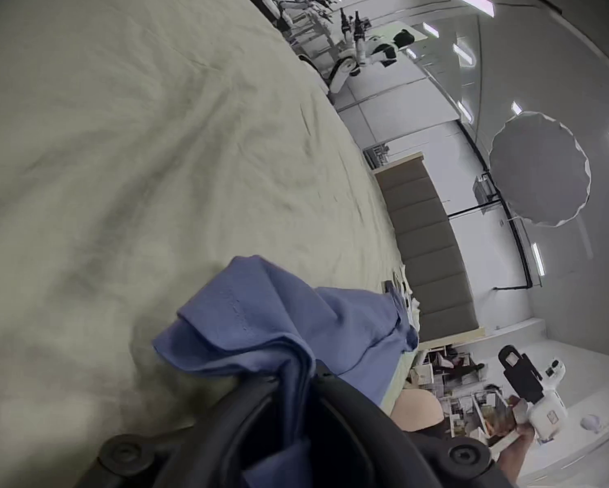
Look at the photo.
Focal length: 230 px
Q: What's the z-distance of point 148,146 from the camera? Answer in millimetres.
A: 93 mm
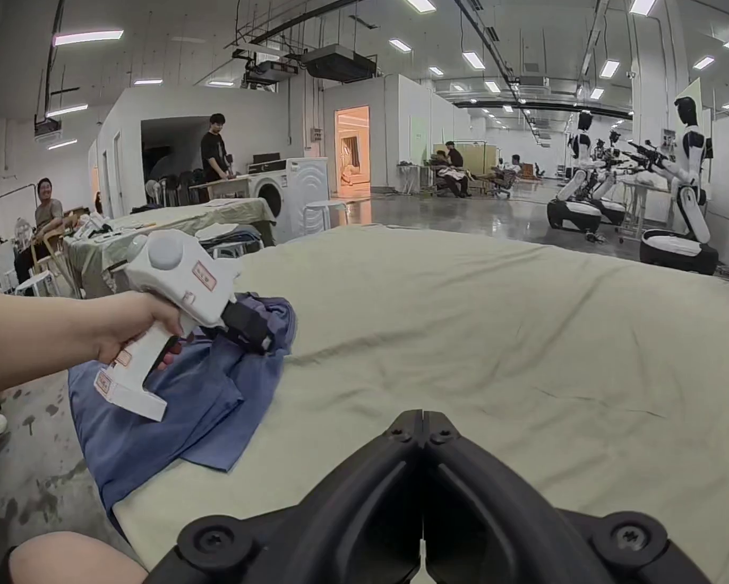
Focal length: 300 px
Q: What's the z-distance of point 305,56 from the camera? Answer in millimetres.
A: 5591 mm
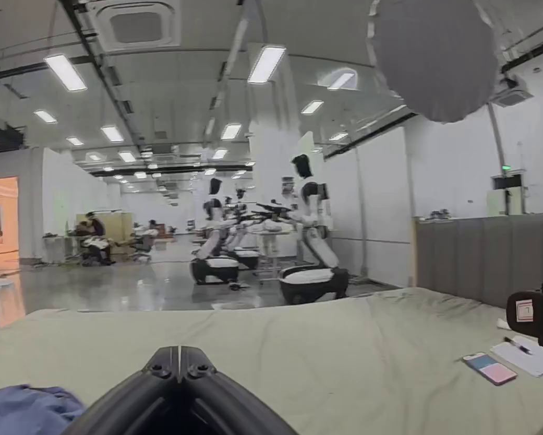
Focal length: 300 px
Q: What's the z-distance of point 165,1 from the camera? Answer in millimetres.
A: 2571 mm
